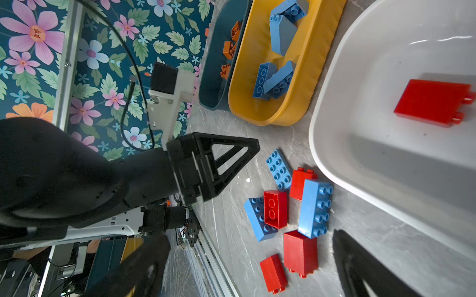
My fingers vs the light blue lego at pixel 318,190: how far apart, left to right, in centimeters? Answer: It comes to 8.7 cm to the right.
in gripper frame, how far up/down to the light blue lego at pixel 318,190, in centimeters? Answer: It's 4.9 cm down.
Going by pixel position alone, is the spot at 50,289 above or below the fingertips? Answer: In the photo, the spot at 50,289 is below the fingertips.
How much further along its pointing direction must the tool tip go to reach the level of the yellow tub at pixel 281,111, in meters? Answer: Roughly 0.153 m.
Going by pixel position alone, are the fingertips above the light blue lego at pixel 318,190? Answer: No.
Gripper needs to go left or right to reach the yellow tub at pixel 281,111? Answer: Confirmed: right.
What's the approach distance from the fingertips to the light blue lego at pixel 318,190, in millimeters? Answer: The light blue lego at pixel 318,190: 97 mm.
